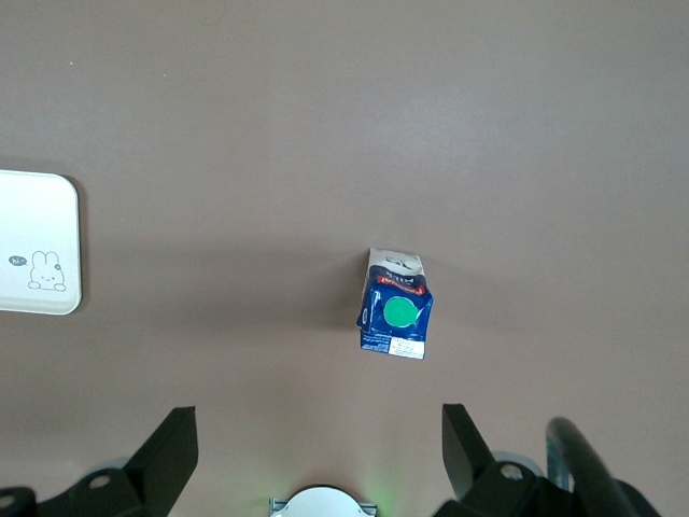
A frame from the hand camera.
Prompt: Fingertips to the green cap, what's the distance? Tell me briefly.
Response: Distance from the fingertips to the green cap: 28.4 centimeters.

